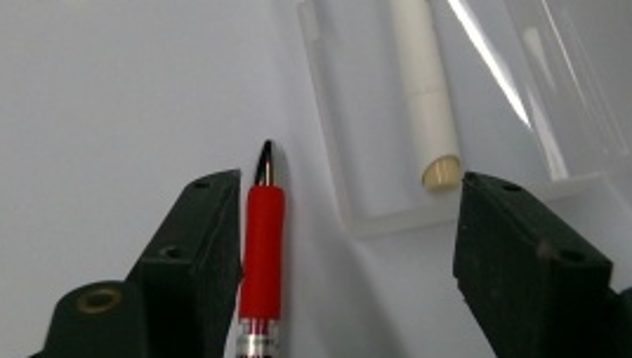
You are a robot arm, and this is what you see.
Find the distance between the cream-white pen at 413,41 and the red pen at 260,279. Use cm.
Estimated: 9.0 cm.
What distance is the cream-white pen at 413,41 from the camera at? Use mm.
It's 167 mm away.
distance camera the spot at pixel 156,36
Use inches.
About 7.4 in.
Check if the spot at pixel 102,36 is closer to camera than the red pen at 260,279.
no
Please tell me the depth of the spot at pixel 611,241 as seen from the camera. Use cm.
Around 14.6 cm.
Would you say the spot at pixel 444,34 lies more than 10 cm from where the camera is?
yes
